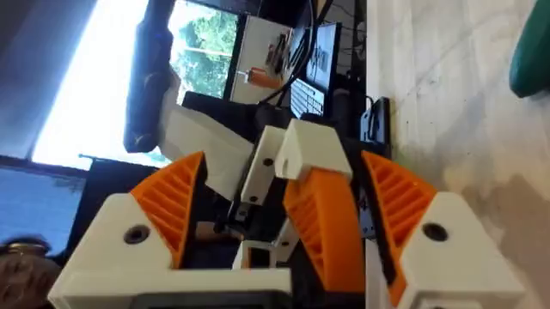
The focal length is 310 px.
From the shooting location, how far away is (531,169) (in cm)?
22.7

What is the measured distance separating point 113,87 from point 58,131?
0.47 metres

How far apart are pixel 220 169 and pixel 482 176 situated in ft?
0.73

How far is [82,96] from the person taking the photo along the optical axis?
219.8cm

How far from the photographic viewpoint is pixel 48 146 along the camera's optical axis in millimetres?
2035

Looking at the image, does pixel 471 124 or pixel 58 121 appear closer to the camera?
pixel 471 124

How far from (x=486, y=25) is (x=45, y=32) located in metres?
2.81

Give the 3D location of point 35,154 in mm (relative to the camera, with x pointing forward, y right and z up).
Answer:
(2002, -1551, -32)

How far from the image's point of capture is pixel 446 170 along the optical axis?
0.31 meters

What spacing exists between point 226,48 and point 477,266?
3.28m

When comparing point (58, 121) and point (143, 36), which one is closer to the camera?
point (143, 36)

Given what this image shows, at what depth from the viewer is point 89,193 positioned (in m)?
1.63

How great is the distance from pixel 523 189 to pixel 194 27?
130.36 inches

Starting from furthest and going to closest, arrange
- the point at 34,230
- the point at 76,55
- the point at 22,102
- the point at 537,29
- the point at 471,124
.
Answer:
the point at 76,55 → the point at 22,102 → the point at 34,230 → the point at 471,124 → the point at 537,29

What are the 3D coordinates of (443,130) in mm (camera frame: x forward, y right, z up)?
(327, 171, 21)

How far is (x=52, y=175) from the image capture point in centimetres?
195.1

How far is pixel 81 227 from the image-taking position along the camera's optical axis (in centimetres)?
156.5

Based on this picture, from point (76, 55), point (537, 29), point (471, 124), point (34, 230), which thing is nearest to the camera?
point (537, 29)

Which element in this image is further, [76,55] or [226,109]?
[76,55]

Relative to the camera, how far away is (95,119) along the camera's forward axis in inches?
85.95

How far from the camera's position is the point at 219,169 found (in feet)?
0.88

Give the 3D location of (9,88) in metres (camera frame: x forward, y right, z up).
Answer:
(2.050, -1.762, 0.400)

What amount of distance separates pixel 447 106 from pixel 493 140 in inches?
2.93
